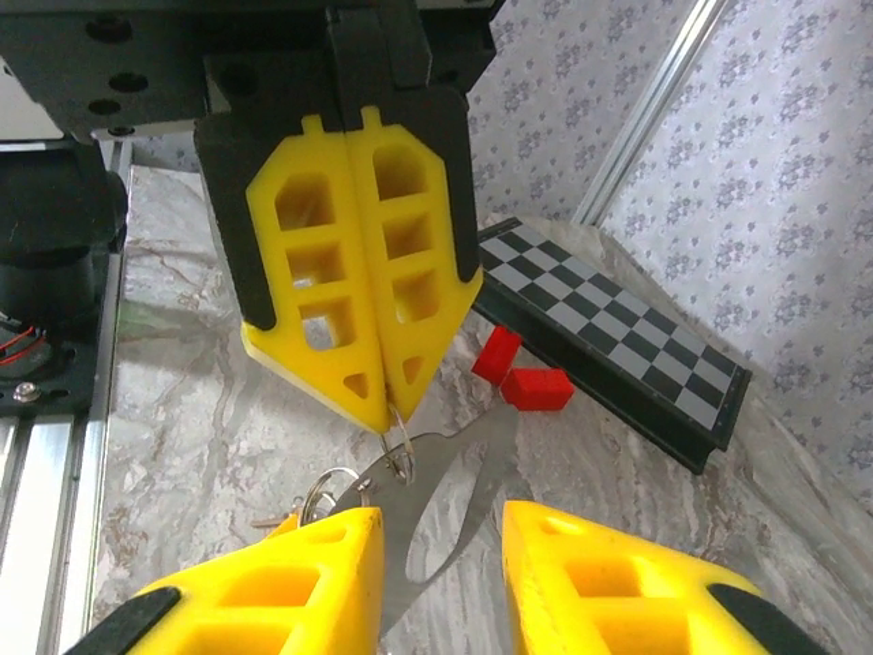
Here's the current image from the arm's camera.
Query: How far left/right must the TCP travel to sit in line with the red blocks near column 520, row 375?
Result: I'd say 7.7 centimeters right.
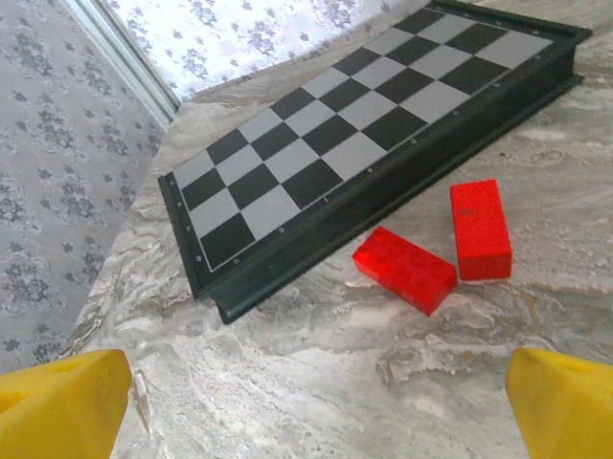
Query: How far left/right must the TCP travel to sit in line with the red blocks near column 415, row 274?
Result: I'd say 6.3 centimeters right.
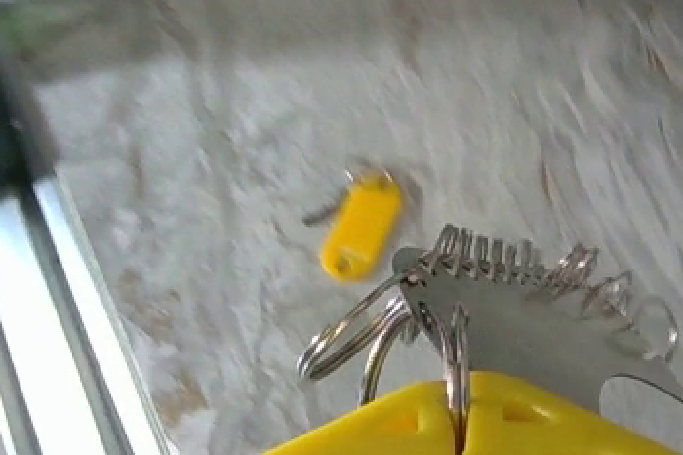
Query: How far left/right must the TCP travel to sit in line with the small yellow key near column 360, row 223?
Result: I'd say 3.8 centimeters left.
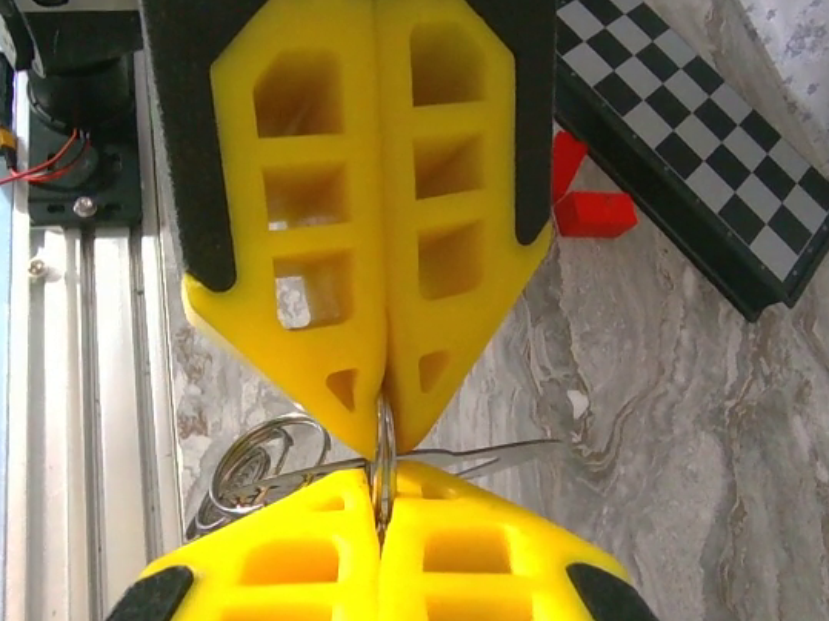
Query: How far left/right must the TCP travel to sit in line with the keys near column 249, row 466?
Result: I'd say 7.6 centimeters left.
